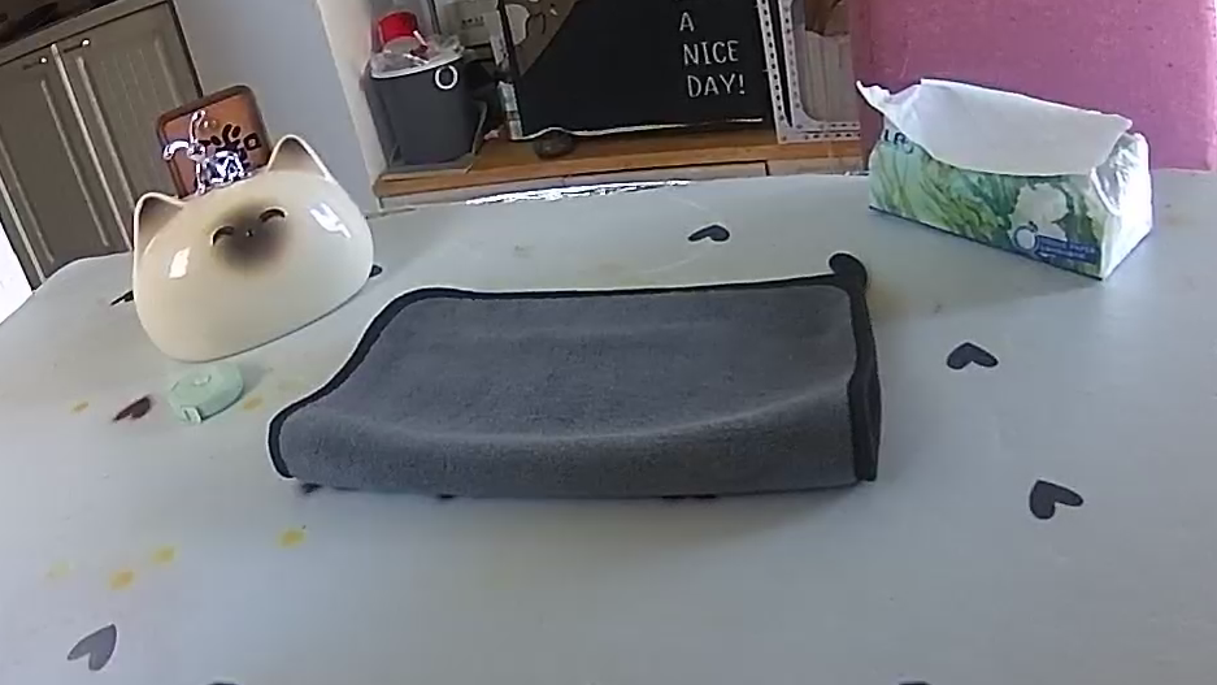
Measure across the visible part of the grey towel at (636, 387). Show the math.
Real size ≈ 29.7 cm
Edge pixels: (276, 418), (877, 367)
Size in pixels = √((877 − 276)² + (418 − 367)²) = 603 px
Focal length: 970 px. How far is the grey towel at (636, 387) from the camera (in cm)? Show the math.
Depth = focal length × real size / size in pixels = 970 × 29.7 / 603 = 47.8 cm
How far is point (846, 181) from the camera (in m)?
0.66
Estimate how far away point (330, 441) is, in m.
0.47
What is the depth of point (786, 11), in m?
1.84
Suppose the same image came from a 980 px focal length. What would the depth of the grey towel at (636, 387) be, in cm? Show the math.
Depth = focal length × real size / size in pixels = 980 × 29.7 / 603 = 48.3 cm
